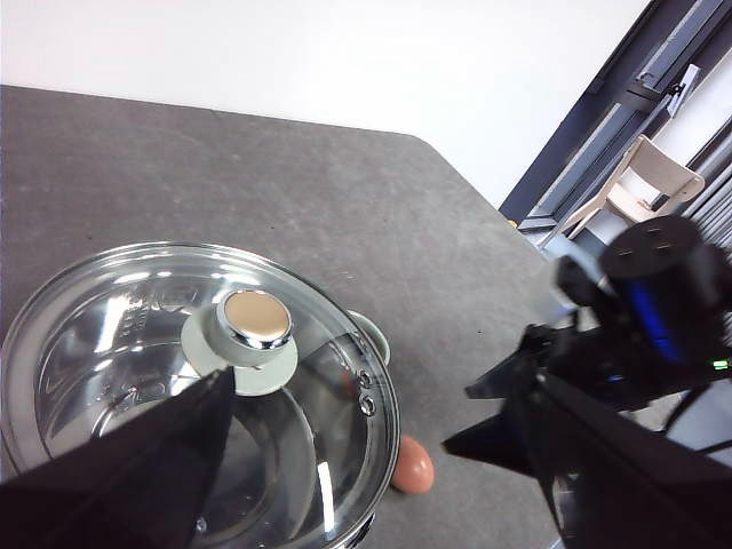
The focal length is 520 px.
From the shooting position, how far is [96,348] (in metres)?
0.355

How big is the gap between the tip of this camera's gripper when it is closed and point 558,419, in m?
0.046

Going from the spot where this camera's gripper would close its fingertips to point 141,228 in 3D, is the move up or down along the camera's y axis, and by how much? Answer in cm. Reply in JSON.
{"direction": "up", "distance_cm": 8.0}

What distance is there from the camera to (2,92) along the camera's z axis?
64.0 centimetres

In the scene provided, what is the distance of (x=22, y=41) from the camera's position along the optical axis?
0.631 meters

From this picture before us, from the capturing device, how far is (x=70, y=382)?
1.129ft

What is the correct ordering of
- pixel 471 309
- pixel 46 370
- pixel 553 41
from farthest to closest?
pixel 553 41 → pixel 471 309 → pixel 46 370

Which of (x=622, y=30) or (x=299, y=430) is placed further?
(x=622, y=30)

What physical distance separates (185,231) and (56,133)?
0.669 ft

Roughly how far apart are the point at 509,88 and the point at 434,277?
2.467ft

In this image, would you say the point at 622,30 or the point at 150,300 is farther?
the point at 622,30

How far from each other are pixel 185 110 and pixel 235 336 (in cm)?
64.1

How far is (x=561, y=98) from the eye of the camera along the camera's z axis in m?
1.503

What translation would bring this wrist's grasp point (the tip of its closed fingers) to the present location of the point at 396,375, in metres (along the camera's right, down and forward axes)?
(0.025, 0.089, 0.466)

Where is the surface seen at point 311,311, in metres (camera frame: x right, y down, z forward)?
(-0.051, 0.029, 0.417)

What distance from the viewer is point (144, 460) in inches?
3.48

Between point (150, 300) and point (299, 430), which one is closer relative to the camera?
point (150, 300)

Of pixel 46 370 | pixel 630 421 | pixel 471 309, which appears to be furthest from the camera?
pixel 471 309

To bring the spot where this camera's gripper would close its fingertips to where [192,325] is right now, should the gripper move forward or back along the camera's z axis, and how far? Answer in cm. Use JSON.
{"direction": "forward", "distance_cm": 17.1}

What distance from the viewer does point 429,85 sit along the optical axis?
1.135m

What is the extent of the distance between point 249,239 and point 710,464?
0.615m

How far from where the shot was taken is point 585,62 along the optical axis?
1437mm

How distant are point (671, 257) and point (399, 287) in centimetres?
46.3

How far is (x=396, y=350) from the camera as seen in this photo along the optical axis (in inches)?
24.84

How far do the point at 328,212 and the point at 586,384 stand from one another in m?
0.525

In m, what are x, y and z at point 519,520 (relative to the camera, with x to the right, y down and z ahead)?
(0.146, 0.248, 0.527)

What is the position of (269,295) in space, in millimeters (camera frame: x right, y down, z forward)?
(-63, 12, 312)
